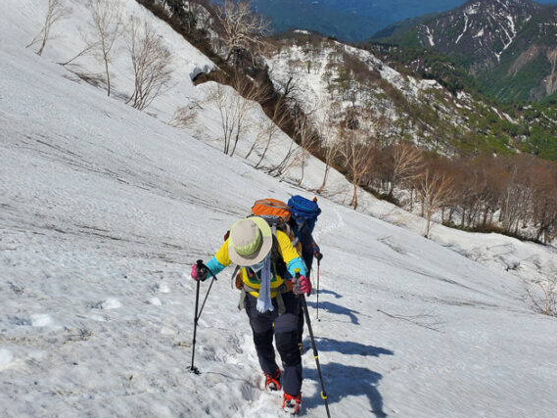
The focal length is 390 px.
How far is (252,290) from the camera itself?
4442 mm

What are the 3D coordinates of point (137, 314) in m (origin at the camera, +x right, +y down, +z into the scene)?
(-2.20, 1.65, 6.02)

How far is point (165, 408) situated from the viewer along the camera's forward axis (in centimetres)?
405

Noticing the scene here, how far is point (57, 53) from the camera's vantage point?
37994 millimetres

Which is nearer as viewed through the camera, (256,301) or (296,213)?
(256,301)

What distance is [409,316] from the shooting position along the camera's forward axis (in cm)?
1097

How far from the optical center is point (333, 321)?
8.38 m

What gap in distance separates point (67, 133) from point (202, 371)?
48.6 ft

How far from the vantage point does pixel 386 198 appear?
2273 inches

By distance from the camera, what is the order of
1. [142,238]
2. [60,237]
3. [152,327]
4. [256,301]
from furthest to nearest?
[142,238]
[60,237]
[152,327]
[256,301]

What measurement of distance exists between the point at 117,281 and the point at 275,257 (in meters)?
4.13

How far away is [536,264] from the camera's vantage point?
155 feet

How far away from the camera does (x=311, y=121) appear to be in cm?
5864

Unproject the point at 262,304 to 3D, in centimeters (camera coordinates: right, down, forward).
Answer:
(-17, 106, 427)

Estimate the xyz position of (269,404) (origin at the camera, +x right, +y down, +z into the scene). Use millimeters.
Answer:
(-108, 2370, 4705)

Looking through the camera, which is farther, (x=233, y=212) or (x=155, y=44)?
(x=155, y=44)

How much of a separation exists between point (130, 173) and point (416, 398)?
1375cm

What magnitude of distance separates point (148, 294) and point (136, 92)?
102 ft

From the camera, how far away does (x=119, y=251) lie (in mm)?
9019

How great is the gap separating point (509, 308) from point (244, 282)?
683 inches

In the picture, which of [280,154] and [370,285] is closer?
[370,285]

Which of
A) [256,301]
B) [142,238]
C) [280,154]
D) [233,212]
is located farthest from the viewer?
[280,154]

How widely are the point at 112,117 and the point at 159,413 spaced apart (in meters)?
21.0
